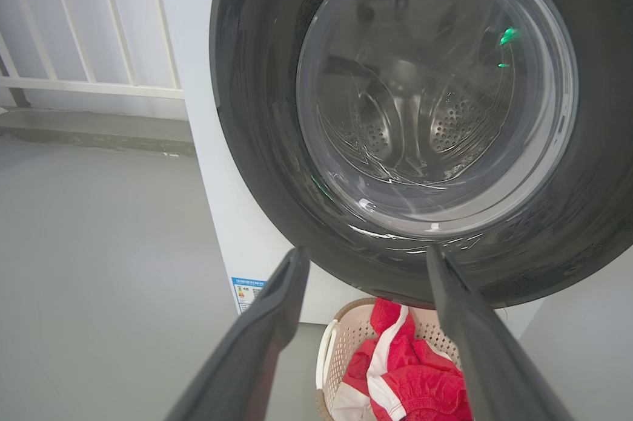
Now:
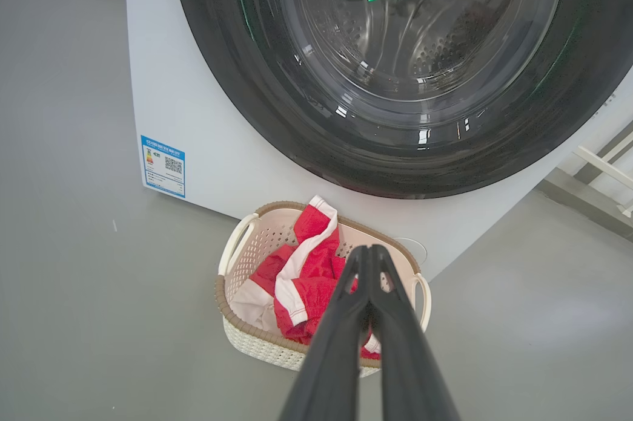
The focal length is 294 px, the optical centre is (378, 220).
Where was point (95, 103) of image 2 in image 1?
[190, 255]
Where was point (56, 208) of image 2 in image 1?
[176, 355]
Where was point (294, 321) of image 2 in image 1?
[394, 419]
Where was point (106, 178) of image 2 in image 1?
[209, 317]
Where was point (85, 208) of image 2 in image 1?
[198, 349]
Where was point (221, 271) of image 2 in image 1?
[319, 385]
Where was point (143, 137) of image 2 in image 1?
[234, 278]
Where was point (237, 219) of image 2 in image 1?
[318, 324]
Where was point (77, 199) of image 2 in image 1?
[191, 343]
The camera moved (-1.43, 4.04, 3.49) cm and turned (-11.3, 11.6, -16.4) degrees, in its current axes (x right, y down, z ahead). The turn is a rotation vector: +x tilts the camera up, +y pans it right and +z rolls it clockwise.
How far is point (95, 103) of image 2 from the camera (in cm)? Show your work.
Match in image 1: (190, 255)
Lens distortion: too large to triangulate
Estimated depth: about 56.7 cm
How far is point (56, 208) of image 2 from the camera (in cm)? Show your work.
Match in image 1: (176, 355)
Lens distortion: too large to triangulate
Estimated depth: about 42.6 cm
